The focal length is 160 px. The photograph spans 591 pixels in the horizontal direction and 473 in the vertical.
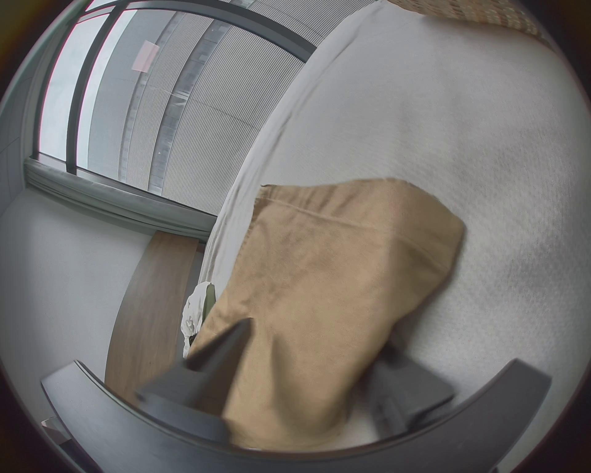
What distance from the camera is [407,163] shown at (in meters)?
0.067

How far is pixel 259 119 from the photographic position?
33.29 inches

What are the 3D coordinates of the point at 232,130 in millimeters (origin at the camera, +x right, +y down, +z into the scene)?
(-397, -678, 862)

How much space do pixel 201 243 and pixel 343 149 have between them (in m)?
1.444

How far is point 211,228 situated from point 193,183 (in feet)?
1.235

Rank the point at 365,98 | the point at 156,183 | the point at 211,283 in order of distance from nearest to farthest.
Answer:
1. the point at 365,98
2. the point at 211,283
3. the point at 156,183

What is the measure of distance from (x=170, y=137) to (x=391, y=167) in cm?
129.9

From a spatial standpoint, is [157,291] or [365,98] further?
[157,291]

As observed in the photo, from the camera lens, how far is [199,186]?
41.32 inches

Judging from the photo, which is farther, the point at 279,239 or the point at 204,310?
the point at 204,310

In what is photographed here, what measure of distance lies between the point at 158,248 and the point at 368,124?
1424 millimetres

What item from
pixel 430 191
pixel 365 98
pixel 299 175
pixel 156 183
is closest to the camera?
pixel 430 191

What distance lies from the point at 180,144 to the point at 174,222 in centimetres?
58.2

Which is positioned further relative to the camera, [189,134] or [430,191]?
[189,134]

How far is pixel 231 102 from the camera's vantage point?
755 mm

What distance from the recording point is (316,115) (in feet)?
0.599

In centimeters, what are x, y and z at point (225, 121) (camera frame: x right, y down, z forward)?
(-43.7, -72.5, 82.1)

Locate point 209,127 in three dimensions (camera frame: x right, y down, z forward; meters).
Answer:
(-0.547, -0.700, 0.818)

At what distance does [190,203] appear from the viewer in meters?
1.114

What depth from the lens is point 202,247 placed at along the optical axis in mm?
1269

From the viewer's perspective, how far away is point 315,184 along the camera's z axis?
135 millimetres

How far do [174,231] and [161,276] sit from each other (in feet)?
1.322

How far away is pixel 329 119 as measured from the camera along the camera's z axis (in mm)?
150
